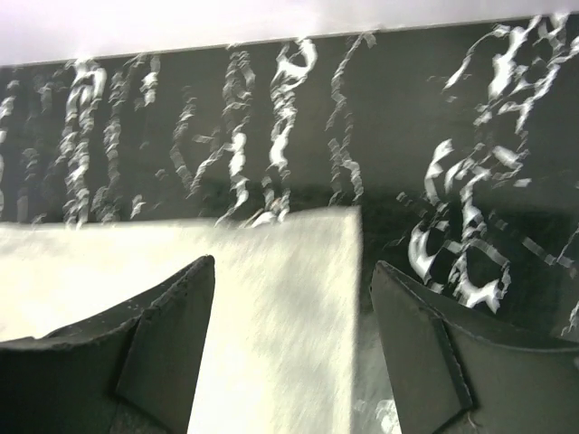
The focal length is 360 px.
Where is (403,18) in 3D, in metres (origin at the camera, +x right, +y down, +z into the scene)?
(0.066, -0.122, 0.211)

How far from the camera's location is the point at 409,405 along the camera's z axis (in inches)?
3.95

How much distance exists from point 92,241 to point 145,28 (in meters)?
0.183

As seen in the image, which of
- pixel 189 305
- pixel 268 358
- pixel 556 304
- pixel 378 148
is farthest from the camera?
pixel 268 358

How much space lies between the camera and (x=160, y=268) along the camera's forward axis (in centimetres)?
28.1

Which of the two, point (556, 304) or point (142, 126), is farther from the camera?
point (142, 126)

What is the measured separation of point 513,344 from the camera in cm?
6.2

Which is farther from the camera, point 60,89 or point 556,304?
point 60,89

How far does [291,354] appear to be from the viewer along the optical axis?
0.767 ft

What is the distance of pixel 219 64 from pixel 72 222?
0.199 m

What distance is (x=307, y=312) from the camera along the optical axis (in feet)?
0.758

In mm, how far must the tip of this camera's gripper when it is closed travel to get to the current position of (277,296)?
96

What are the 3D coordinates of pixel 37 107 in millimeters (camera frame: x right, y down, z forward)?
(-259, -115, 355)

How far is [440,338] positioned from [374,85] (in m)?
0.183

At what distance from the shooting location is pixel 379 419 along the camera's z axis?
210 mm

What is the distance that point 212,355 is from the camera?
0.258m

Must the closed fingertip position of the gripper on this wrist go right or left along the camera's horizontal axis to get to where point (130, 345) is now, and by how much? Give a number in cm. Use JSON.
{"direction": "left", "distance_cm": 3.3}

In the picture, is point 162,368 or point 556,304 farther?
point 556,304

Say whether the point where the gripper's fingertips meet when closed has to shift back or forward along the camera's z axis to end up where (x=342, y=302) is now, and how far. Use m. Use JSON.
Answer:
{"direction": "forward", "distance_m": 0.073}

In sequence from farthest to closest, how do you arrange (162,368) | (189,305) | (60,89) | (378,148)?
(60,89), (378,148), (189,305), (162,368)

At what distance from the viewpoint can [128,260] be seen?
29.4 centimetres

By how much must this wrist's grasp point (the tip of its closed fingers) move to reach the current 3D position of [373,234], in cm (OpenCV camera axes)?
(5.1, -1.1, 6.9)

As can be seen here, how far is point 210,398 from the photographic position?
256 mm

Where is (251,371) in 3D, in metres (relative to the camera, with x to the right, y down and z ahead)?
(-0.029, 0.104, 0.245)

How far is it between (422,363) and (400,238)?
0.420 feet

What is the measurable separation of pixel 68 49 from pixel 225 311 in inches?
10.91

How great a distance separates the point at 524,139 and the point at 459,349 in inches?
6.53
